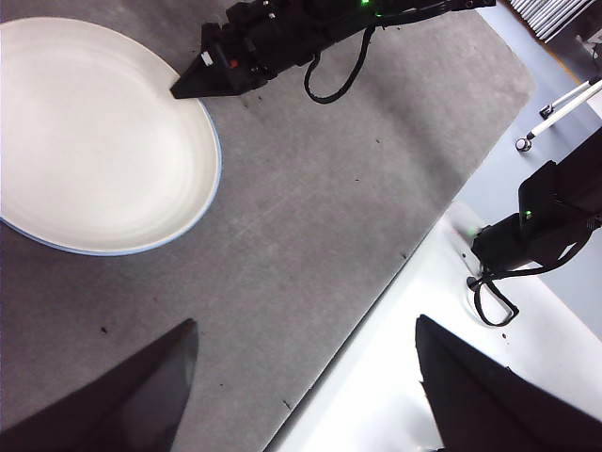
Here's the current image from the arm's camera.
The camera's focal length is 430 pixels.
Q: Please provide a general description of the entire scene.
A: A pale dish with a blue rim rests on a dark grey, speckled surface, and a black robotic gripper reaches towards its edge. A second black mechanical device with a looped cable is visible on the right, beyond the edge of the dark surface. Two dark, blurred gripper fingers appear at the bottom of the view.
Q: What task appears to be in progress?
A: Handling a dish with robotic grippers.
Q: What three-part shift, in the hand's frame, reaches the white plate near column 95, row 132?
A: Left: 176 mm / up: 20 mm / forward: 252 mm.
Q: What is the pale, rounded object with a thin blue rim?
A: It is a plate.
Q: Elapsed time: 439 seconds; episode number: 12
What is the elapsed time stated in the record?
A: 439 seconds
